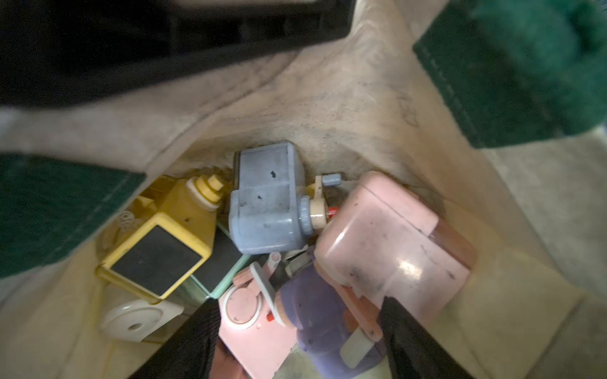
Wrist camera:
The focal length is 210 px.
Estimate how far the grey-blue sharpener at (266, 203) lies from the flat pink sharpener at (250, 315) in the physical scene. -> 100 mm
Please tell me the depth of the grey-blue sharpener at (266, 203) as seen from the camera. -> 160 mm
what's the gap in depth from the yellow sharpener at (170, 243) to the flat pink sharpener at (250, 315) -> 40 mm
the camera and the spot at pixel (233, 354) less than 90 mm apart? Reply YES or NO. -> NO
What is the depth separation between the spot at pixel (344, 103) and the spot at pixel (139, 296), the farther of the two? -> 26 mm
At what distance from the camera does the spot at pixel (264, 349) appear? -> 183 mm
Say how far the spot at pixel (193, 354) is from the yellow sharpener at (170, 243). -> 92 mm
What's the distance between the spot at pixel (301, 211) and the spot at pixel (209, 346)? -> 94 mm
